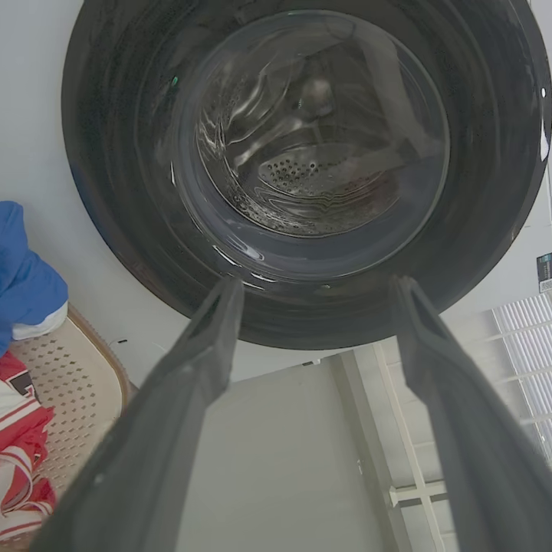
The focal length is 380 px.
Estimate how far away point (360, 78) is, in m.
0.405
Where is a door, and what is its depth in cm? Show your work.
Pixel: (116, 191)
Endpoints: (73, 175), (542, 175)
Span in the image = 542 - 73 = 469 px
Actual span: about 49.7 cm
Distance from the camera = focal length * actual span / span in the image = 380 * 49.7 / 469 = 40.3 cm
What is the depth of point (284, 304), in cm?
51.1
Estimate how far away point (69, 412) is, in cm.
51.3
